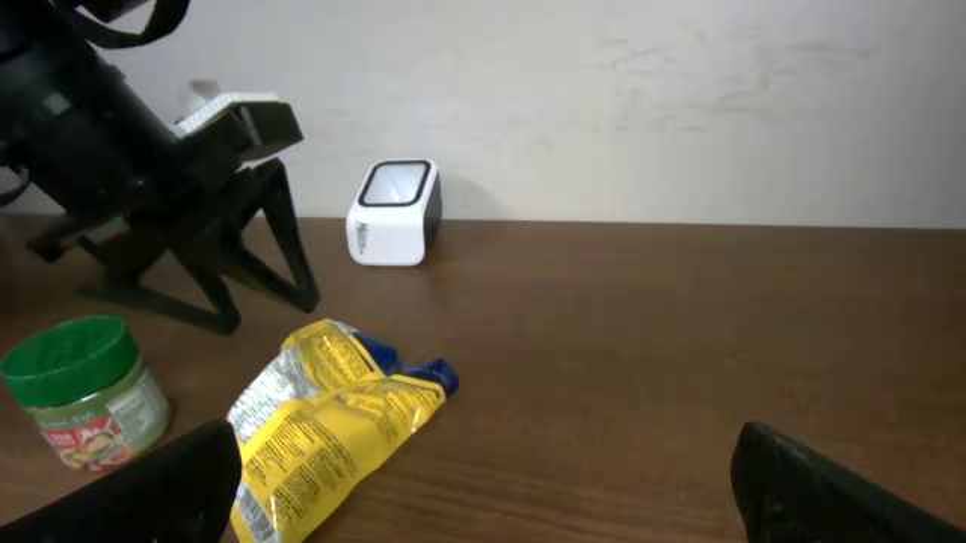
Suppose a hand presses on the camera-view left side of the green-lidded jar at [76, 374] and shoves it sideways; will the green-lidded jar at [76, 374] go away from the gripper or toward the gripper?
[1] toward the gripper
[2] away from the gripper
[1] toward the gripper
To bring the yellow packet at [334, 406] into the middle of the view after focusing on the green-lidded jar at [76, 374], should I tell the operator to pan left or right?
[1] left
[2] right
[2] right
